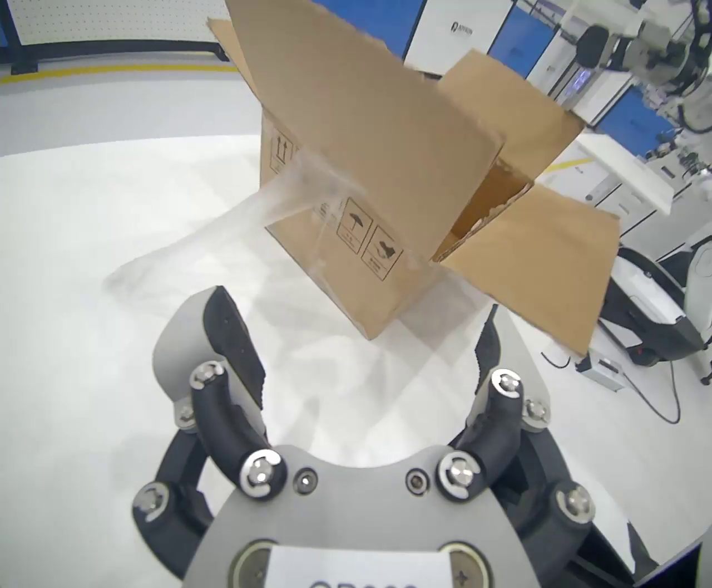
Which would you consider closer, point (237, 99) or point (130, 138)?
point (130, 138)

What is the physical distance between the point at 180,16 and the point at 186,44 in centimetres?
17.0

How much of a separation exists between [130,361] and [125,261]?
0.408ft

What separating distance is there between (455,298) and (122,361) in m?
0.436

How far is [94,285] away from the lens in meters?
0.272

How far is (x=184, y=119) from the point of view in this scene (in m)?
1.397

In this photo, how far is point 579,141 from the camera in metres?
1.257

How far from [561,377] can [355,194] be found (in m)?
1.473

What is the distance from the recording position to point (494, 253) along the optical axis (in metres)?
0.229

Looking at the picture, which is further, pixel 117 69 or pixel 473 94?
pixel 117 69

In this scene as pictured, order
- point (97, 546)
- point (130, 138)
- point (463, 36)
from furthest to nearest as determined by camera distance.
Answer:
point (463, 36) > point (130, 138) > point (97, 546)

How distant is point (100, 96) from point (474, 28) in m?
3.487

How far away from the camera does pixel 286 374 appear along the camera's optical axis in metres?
0.289

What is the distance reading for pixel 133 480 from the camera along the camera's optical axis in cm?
20.3

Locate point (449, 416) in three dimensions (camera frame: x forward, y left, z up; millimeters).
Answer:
(323, -107, -149)

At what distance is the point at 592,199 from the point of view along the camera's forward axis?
1.291m

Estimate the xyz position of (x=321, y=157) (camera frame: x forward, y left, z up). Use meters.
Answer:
(0.222, 0.034, 0.116)

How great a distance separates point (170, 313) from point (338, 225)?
209 mm

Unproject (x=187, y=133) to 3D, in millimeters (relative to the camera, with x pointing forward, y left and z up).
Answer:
(1351, 930, 854)

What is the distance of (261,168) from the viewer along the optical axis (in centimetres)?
31.5

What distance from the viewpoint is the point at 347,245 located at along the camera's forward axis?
10.68 inches

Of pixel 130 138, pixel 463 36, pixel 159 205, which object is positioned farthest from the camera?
pixel 463 36

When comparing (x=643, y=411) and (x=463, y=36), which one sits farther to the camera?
(x=463, y=36)
